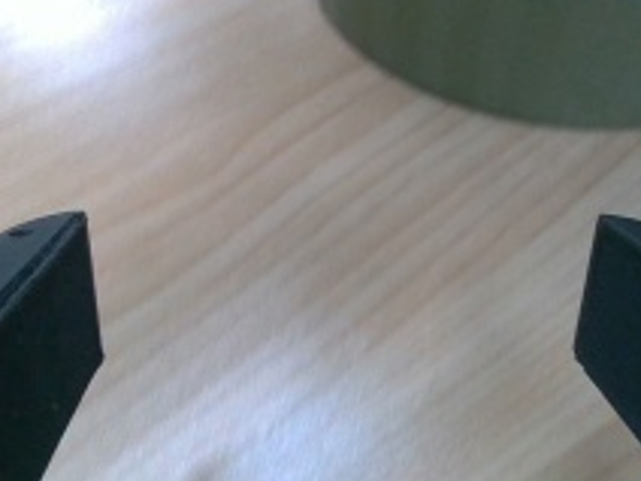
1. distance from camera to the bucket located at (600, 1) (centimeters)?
Roughly 15.1 centimeters.
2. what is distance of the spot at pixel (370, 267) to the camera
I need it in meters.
Maybe 0.161 meters.
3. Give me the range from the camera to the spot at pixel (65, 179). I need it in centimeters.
About 18.0 centimeters.
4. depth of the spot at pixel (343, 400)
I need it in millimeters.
Roughly 141 millimeters from the viewpoint.
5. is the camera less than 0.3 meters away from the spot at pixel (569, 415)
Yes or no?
yes
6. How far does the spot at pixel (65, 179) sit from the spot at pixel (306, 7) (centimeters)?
~9.8 centimeters
